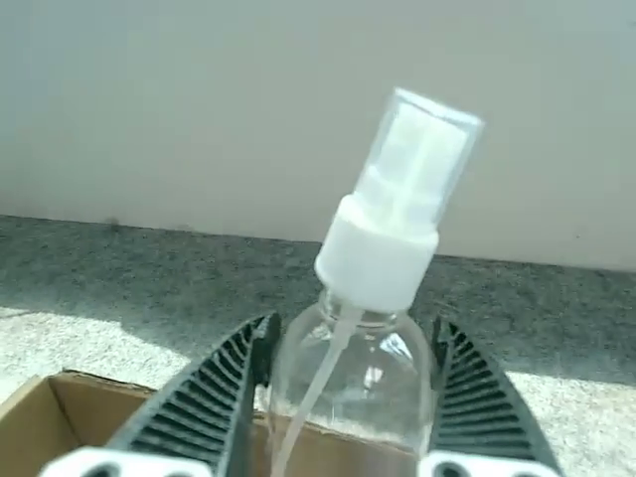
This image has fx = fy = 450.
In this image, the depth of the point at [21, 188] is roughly 14.4 inches.
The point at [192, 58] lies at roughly 11.3 inches from the camera.
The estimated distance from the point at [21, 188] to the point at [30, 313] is 5.8 inches.
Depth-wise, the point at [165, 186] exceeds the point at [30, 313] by 2.8 inches.
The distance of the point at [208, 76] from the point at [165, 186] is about 3.7 inches.
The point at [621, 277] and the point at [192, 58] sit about 12.5 inches from each other.
